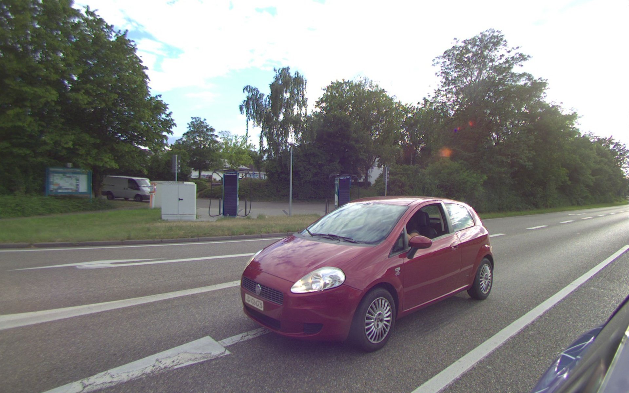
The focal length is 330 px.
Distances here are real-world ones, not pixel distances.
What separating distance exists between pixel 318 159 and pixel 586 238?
2629 cm

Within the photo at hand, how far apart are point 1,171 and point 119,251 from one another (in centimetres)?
1483

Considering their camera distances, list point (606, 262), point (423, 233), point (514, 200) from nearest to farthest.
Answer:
point (423, 233)
point (606, 262)
point (514, 200)

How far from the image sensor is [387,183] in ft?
78.0

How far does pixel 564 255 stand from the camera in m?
8.09

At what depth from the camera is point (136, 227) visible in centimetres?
1142

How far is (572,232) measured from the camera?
13.2m

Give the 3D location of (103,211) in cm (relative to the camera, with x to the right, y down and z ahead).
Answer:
(-1134, 100, 1786)

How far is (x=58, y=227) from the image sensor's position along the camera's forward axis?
1150 centimetres

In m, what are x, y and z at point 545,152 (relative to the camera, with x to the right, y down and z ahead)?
(28.94, -4.81, 40.00)

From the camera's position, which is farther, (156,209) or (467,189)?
(467,189)

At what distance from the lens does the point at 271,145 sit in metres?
34.5

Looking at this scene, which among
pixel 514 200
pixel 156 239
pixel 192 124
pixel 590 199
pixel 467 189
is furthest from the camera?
pixel 590 199

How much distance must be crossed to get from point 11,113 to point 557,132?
4474 centimetres

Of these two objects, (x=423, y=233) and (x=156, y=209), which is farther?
(x=156, y=209)

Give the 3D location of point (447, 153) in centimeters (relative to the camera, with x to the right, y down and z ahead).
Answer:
(1435, -399, 3416)

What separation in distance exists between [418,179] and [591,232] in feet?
39.1

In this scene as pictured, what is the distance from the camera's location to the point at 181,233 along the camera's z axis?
10.4m

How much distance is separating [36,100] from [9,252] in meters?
12.3

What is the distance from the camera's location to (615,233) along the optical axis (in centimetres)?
1290

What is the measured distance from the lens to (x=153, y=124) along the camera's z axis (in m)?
20.2

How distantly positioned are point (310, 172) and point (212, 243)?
26329mm

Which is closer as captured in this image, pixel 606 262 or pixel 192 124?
pixel 606 262
